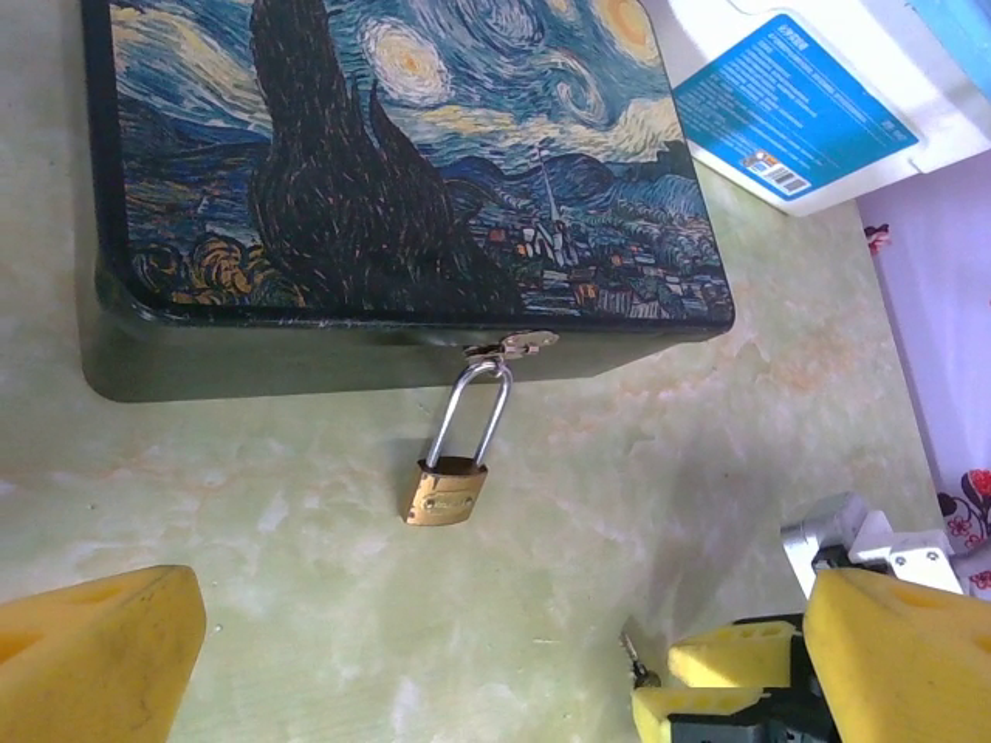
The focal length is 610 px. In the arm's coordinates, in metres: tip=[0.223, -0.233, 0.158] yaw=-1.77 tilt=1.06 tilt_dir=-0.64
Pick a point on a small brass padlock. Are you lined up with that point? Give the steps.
Small brass padlock: at (445, 493)
Where the gripper would land if lowered vertically: (237, 589)
Offset right in the image ~ 0.066 m
Offset up in the image ~ 0.039 m
Image right, in the arm's axes = (cos(yaw), sin(yaw)) = (cos(-1.77), sin(-1.77)) = (-0.198, -0.980)
Image up, in the arm's axes = (-sin(yaw), cos(yaw)) = (0.980, -0.198)
Move = offset right * image right + offset up * image up = 0.066 * (-0.198, -0.980) + 0.039 * (0.980, -0.198) = (0.025, -0.072) m
Goal = tip + move = (0.223, -0.233) + (0.025, -0.072) = (0.248, -0.305) m
Length of the move = sqrt(0.025**2 + (-0.072)**2) = 0.076 m
Lined up (within 0.02 m)? 0.076 >= 0.02, so no
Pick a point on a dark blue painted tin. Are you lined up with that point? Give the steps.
Dark blue painted tin: at (389, 155)
Where the gripper would land if lowered vertically: (237, 589)
Offset right in the image ~ -0.003 m
Offset up in the image ~ 0.119 m
Image right, in the arm's axes = (cos(yaw), sin(yaw)) = (cos(-1.77), sin(-1.77)) = (-0.198, -0.980)
Image up, in the arm's axes = (-sin(yaw), cos(yaw)) = (0.980, -0.198)
Move = offset right * image right + offset up * image up = -0.003 * (-0.198, -0.980) + 0.119 * (0.980, -0.198) = (0.117, -0.021) m
Goal = tip + move = (0.223, -0.233) + (0.117, -0.021) = (0.340, -0.254) m
Length of the move = sqrt(0.117**2 + (-0.021)**2) = 0.119 m
Lined up (within 0.02 m)? 0.119 >= 0.02, so no
